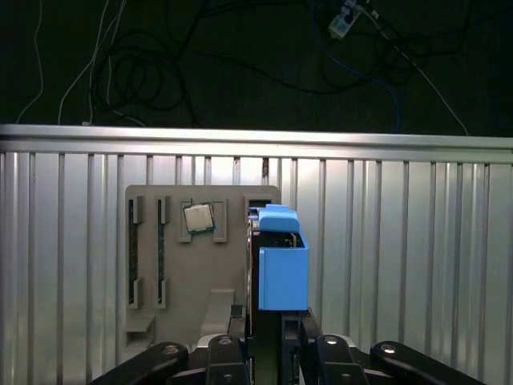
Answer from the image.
The photo places the small square silver processor chip seen at column 198, row 214 at a depth of sixteen inches.
